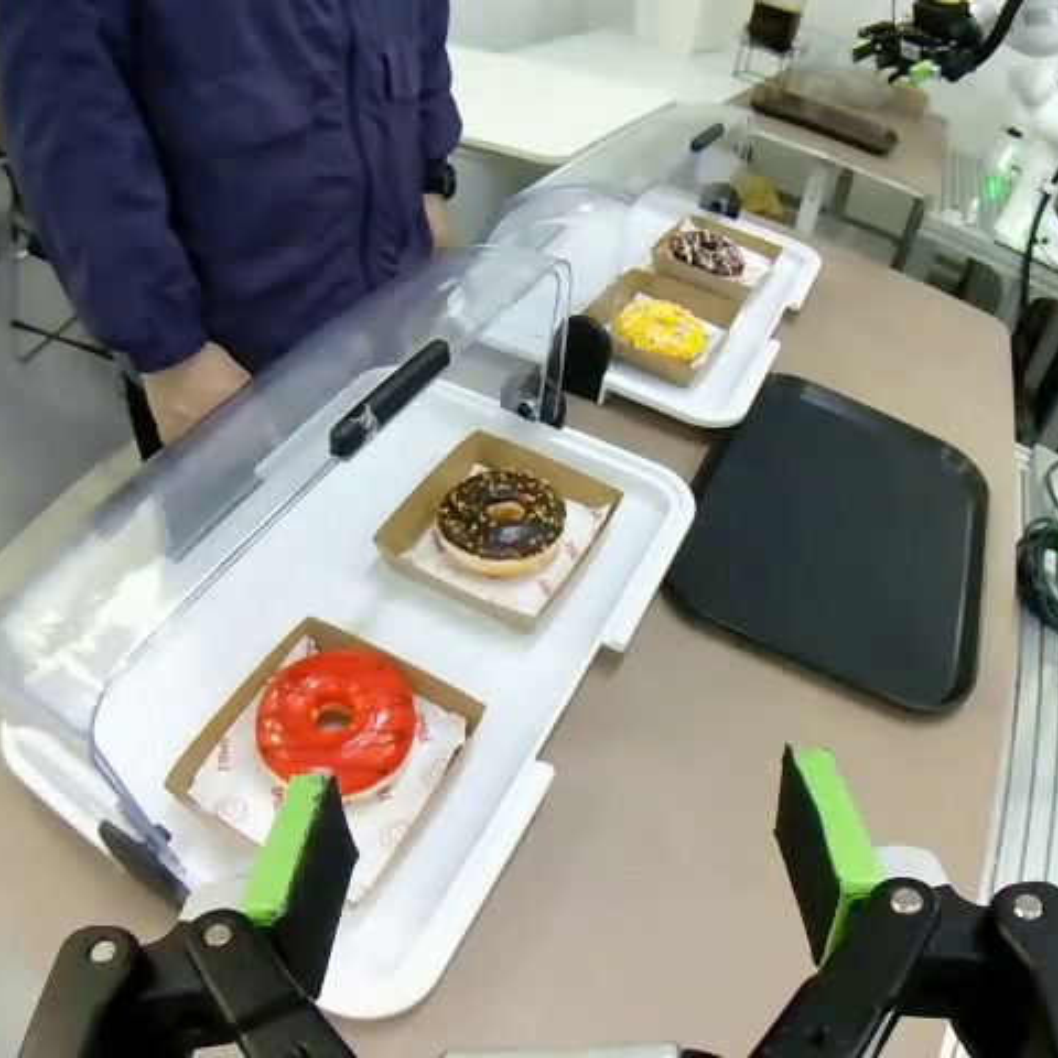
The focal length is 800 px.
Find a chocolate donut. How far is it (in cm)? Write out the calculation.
Position in the image: (501, 519)
Edge pixels: (437, 523), (565, 523)
Apparent size = 565 - 437 = 128 px
Actual size ≈ 9.1 cm
Depth = focal length · actual size / apparent size = 800 · 9.1 / 128 = 56.9 cm
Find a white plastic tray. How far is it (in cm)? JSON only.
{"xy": [314, 563], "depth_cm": 55.2}
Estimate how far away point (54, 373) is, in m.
2.011
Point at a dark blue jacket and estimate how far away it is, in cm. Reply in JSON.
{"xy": [221, 155], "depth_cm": 56.9}
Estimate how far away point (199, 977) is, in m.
0.085
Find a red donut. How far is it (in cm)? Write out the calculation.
Position in the image: (333, 710)
Edge pixels: (263, 700), (412, 739)
Apparent size = √((412 - 263)² + (739 - 700)²) = 154 px
Actual size ≈ 9.0 cm
Depth = focal length · actual size / apparent size = 800 · 9.0 / 154 = 46.8 cm
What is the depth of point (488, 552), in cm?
54.7
